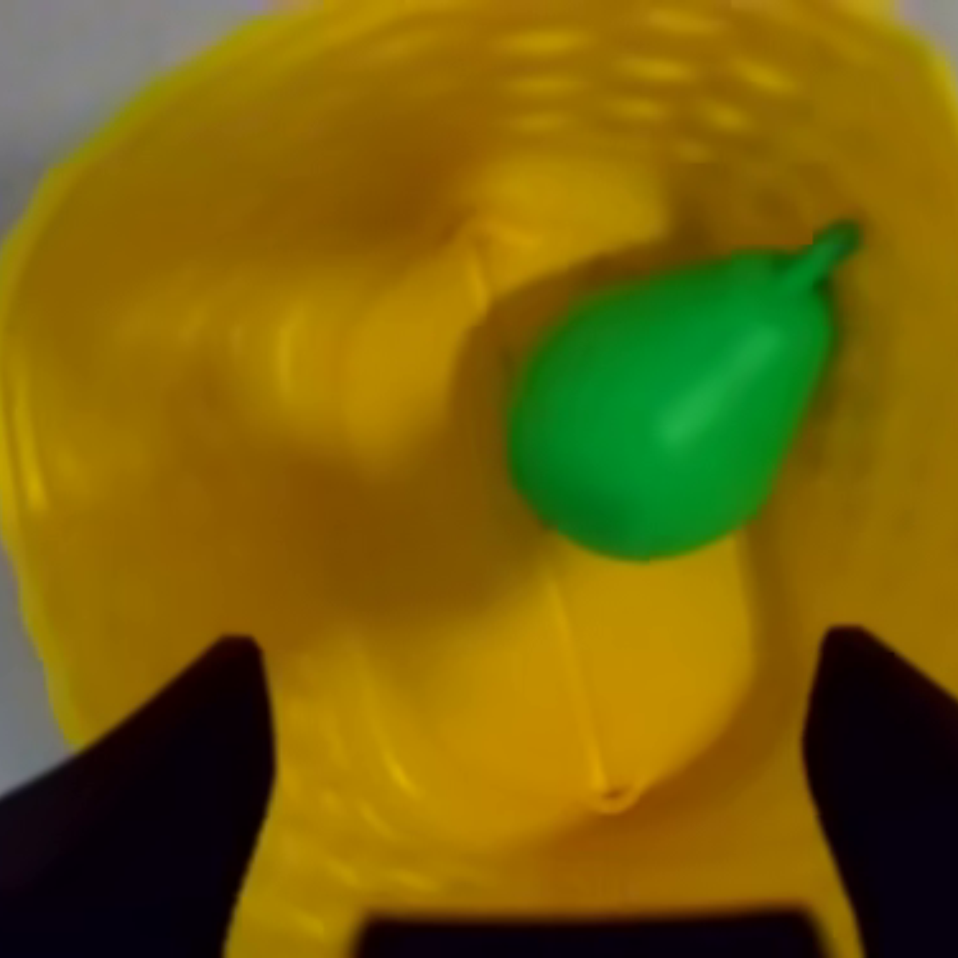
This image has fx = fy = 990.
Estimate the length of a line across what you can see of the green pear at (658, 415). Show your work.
True size ≈ 6.9 cm
Edge pixels: (509, 456), (823, 371)
Size in the image = √((823 - 509)² + (456 - 371)²) = 325 px
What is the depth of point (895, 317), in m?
0.187
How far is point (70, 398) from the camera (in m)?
0.182
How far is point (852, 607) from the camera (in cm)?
23.3
